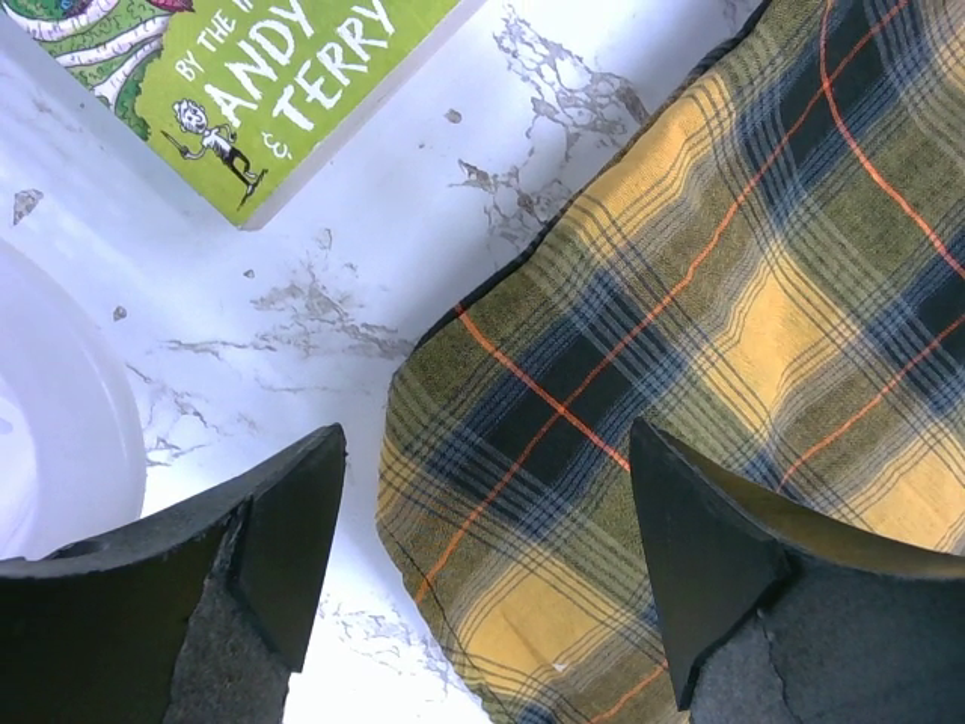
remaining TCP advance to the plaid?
6 cm
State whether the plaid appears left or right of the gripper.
right
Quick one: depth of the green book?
13 cm
